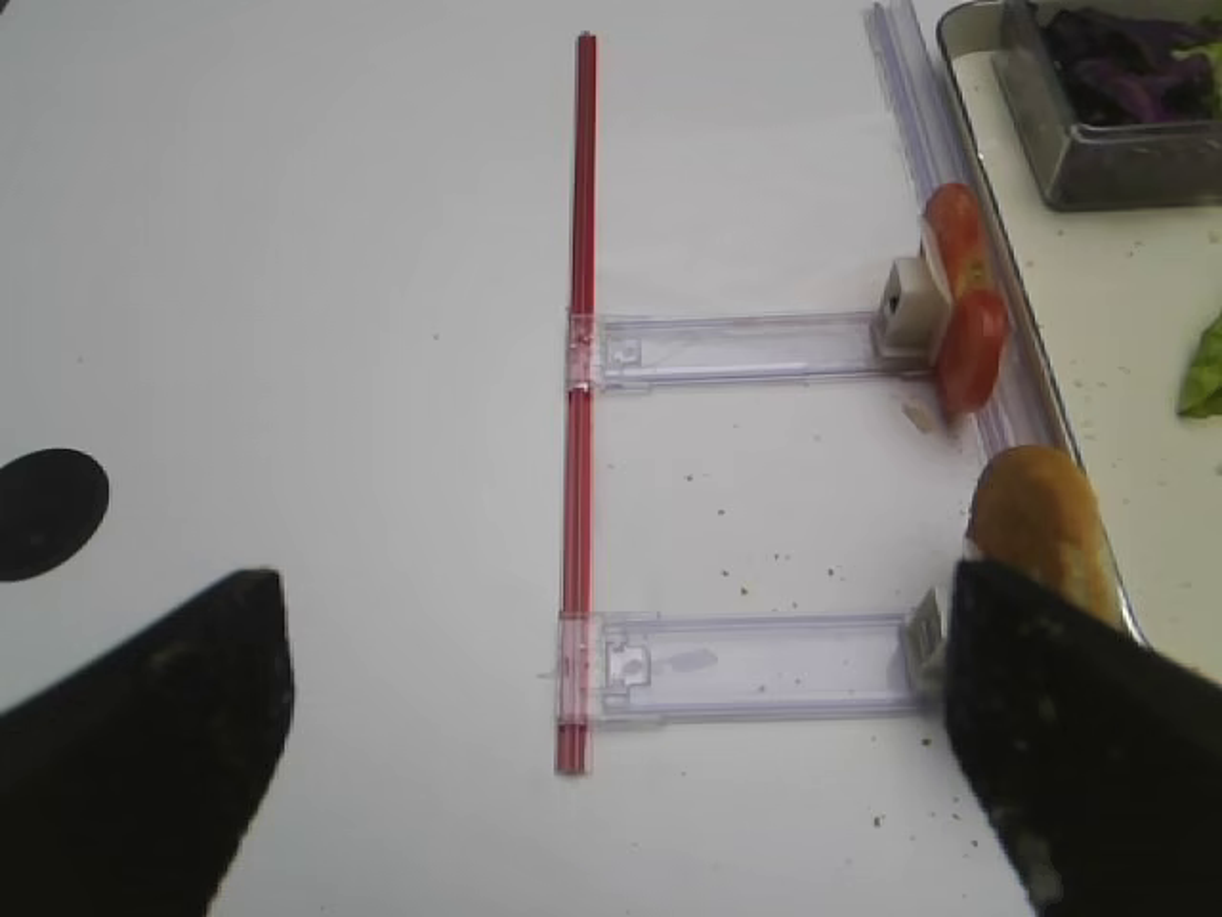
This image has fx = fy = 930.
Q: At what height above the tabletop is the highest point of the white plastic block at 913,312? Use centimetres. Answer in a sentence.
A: Its top is 4.6 cm up.
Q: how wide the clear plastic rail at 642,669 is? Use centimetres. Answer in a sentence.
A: I'd put it at 3.4 cm.
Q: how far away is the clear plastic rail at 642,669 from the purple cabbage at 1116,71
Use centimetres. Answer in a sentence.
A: They're about 35.4 cm apart.
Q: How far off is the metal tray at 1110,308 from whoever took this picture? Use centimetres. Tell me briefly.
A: 40.4 cm from the camera.
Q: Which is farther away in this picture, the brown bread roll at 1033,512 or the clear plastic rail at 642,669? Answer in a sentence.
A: It's the clear plastic rail.
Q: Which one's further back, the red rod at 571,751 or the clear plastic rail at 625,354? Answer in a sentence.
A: The clear plastic rail is the farther one.
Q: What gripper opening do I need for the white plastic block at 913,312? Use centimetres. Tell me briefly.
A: The white plastic block at 913,312: about 2.8 cm.
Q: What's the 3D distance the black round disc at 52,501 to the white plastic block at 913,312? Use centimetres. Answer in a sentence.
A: The distance is about 35.5 cm.
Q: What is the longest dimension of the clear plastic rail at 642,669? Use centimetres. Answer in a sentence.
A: My estimate is 11.0 cm.
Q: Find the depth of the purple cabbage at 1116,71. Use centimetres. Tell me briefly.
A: Roughly 44.2 cm from the viewpoint.
